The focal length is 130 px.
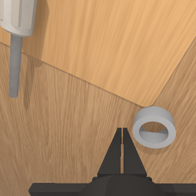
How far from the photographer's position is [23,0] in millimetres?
122

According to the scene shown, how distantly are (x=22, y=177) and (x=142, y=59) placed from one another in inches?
15.09

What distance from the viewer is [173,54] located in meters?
0.112

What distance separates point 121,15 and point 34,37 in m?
0.097

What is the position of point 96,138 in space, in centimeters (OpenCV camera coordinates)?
(0.1, 6.0, 20.3)

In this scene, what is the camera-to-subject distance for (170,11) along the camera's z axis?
0.326ft

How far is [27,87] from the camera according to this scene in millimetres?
202

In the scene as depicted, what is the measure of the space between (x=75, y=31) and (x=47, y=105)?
0.372 ft

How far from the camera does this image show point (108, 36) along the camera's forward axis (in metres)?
0.128

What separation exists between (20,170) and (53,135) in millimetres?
173

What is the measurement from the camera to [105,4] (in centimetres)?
11.7

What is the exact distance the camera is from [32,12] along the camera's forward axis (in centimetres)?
13.2

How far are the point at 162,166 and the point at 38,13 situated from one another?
0.242 metres

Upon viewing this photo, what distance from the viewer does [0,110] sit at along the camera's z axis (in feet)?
0.816

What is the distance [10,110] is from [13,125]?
0.030 m

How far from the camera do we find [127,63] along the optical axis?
132 millimetres

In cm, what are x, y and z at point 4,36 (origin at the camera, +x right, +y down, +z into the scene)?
(-10.1, -6.9, 17.2)

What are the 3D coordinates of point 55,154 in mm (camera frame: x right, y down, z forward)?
(-72, 102, 259)
